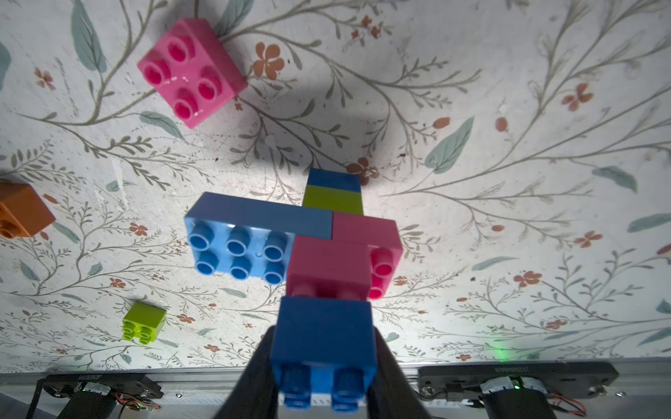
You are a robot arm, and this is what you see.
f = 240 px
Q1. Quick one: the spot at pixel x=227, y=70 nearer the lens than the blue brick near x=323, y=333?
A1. no

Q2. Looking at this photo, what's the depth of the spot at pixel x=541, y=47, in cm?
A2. approx. 10.6 cm

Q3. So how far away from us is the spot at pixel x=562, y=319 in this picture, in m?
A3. approx. 0.215 m

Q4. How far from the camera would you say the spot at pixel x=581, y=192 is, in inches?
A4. approx. 5.7 in

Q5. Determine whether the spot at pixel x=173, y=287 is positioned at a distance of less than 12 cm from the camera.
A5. no

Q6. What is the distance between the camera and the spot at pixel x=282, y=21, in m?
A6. approx. 0.107 m

